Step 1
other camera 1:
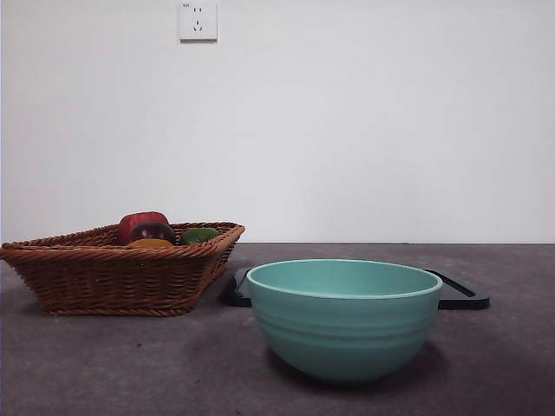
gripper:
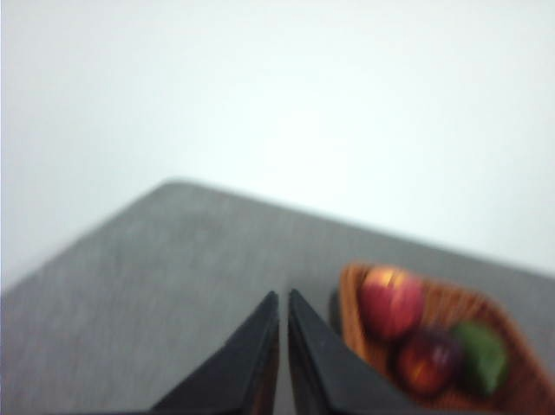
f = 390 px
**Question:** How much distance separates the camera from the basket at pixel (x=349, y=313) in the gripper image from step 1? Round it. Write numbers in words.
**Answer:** thirty-nine centimetres

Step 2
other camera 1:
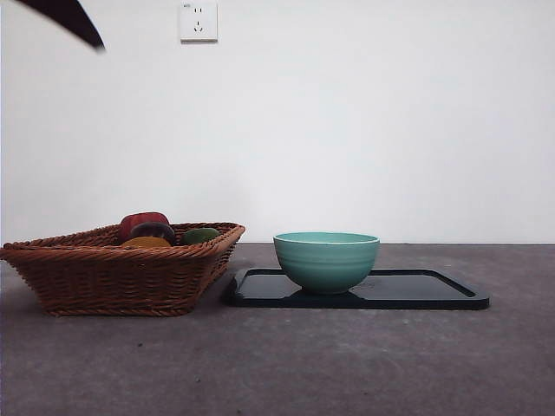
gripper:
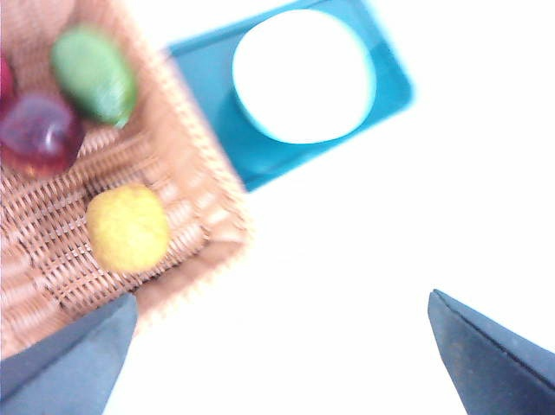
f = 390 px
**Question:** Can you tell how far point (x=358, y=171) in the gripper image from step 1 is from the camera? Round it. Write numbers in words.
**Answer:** seventy-five centimetres

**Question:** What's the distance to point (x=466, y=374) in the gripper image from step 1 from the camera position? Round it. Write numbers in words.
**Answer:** thirty-eight centimetres

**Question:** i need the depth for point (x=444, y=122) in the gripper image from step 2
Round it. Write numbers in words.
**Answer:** forty-eight centimetres

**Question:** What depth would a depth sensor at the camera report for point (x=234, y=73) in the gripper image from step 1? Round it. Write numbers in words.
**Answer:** seventy centimetres

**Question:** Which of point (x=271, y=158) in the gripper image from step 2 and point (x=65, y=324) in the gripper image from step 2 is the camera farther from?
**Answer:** point (x=271, y=158) in the gripper image from step 2

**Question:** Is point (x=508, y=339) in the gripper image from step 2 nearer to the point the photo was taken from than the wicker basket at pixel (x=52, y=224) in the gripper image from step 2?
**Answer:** yes

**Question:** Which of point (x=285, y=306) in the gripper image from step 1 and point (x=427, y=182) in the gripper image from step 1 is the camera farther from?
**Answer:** point (x=427, y=182) in the gripper image from step 1

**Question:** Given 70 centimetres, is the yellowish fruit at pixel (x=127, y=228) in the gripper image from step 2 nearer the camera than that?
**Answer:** yes

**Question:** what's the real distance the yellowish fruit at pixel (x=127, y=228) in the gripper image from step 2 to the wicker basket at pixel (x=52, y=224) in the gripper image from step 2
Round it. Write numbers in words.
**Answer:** eight centimetres

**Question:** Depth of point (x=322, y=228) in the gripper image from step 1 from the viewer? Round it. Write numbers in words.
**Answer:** seventy-five centimetres

